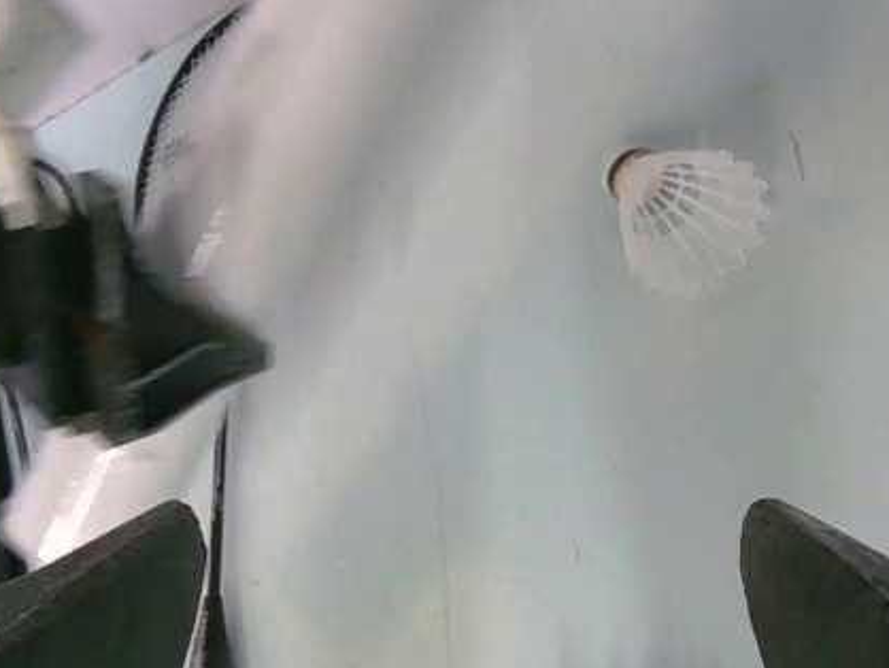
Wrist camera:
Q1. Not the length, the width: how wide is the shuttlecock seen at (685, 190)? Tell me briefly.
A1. About 6.3 cm across.

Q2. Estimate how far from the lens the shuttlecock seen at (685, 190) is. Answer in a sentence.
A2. Its depth is about 41.7 cm.

